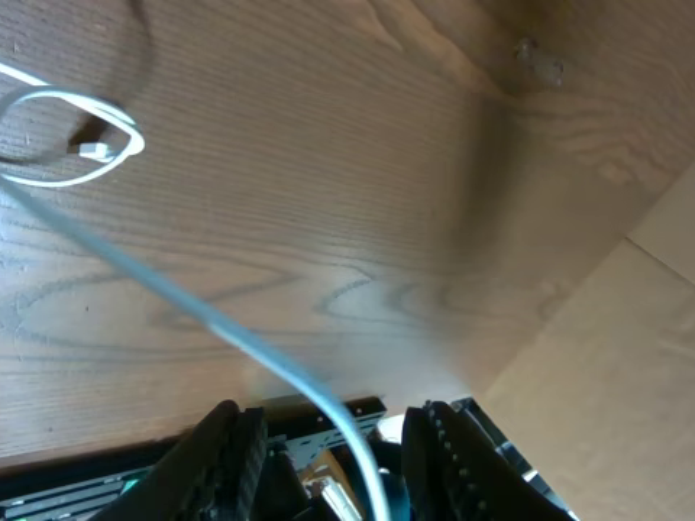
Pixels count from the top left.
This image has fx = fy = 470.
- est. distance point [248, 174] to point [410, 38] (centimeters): 12.8
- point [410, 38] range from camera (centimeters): 28.5
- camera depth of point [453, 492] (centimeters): 8.0
